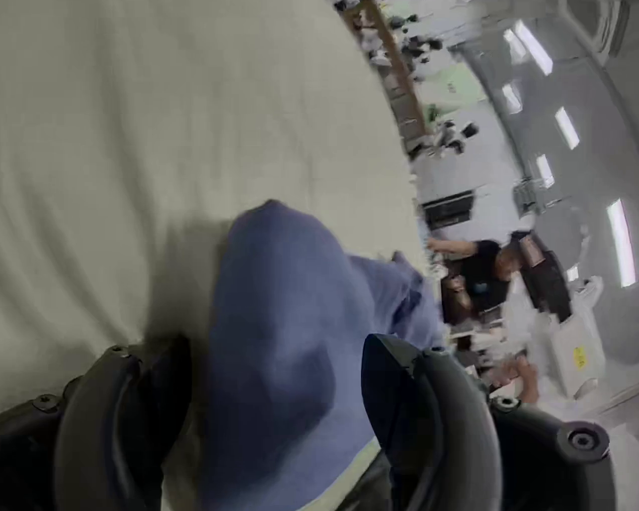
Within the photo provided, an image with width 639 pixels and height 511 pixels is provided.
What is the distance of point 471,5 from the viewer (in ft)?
13.617

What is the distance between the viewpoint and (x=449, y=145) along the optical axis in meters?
3.880

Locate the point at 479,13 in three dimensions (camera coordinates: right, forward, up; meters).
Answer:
(3.988, 4.276, 5.175)

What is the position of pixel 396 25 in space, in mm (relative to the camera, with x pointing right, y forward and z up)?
(1688, 4174, 4266)

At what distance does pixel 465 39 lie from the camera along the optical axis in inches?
194.61

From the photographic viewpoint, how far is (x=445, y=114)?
14.629 ft

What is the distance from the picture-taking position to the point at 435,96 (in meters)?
4.547

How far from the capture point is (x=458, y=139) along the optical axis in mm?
3863

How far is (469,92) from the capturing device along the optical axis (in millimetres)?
4292

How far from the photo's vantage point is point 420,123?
2.045m

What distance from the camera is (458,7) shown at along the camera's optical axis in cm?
426.3
